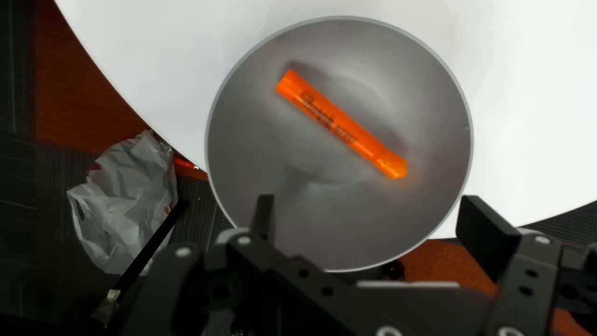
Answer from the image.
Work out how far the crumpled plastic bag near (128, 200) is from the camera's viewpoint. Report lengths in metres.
It's roughly 0.873 metres from the lens.

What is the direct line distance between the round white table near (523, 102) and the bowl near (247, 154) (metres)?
The distance is about 0.222 metres.

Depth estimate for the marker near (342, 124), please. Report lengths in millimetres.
261 millimetres from the camera.

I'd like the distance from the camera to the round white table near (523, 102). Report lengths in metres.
Close to 0.274 metres.

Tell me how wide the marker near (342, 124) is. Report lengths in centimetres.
Somewhere near 1.9 centimetres.

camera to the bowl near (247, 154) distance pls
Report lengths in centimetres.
Looks like 25.1 centimetres.

